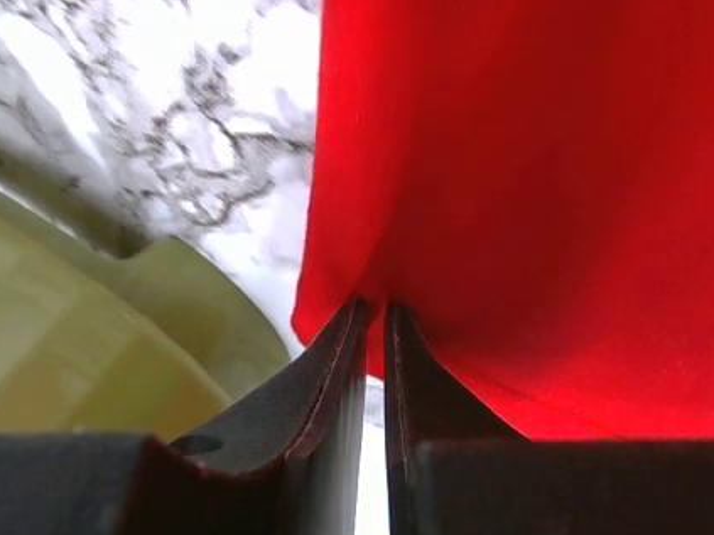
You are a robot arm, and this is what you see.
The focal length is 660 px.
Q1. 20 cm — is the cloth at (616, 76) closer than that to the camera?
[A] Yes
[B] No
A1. A

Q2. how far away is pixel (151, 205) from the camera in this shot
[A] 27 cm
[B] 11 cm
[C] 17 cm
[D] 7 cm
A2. C

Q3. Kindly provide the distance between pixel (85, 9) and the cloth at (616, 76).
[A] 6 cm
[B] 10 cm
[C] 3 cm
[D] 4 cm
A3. B

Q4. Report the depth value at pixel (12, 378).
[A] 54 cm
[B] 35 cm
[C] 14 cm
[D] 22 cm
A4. C

